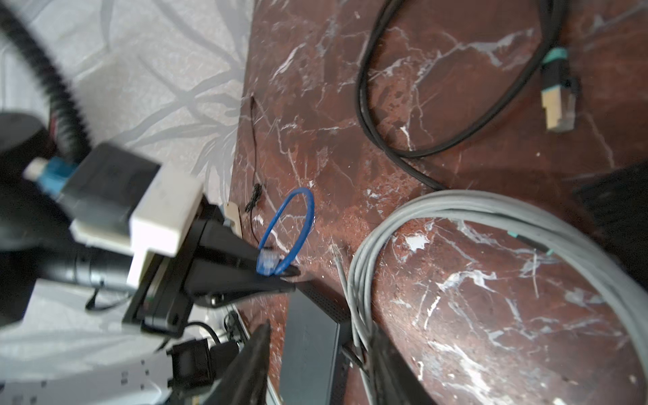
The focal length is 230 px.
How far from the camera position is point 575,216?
0.429 feet

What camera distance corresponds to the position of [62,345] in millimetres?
580

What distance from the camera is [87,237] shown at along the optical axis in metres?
0.105

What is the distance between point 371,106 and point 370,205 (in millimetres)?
102

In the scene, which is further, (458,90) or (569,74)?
(458,90)

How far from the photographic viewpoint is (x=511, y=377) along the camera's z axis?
5.91 inches

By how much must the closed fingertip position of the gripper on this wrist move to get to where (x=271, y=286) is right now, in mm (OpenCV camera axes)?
(-33, 9, 81)

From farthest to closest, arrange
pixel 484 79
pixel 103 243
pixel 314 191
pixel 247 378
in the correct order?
pixel 314 191, pixel 484 79, pixel 103 243, pixel 247 378

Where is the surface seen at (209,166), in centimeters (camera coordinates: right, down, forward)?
(-30.5, -10.1, 65.5)

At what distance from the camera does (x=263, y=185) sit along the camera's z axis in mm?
467

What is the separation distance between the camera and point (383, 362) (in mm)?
72

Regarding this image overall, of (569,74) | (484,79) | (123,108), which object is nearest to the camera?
(569,74)

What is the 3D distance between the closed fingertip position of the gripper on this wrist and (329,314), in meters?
0.181

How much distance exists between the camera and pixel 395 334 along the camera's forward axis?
219 millimetres

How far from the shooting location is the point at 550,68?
0.134 metres

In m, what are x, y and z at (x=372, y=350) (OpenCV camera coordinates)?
(0.021, 0.050, 0.084)

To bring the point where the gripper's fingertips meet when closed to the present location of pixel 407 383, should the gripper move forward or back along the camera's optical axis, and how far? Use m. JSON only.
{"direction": "back", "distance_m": 0.031}

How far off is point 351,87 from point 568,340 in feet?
0.899

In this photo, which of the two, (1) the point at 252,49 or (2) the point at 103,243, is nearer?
(2) the point at 103,243

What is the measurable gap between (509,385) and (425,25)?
0.272 m

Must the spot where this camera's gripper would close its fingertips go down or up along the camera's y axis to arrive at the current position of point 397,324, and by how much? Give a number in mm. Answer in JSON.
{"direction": "down", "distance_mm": 57}

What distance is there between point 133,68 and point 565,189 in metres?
0.729

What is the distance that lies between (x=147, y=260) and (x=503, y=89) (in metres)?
0.256

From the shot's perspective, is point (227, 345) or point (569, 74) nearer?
point (569, 74)

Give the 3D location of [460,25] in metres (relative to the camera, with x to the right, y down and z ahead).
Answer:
(0.116, -0.135, 0.184)

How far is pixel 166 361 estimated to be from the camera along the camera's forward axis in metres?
0.401

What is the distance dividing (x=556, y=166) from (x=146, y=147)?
0.717 meters
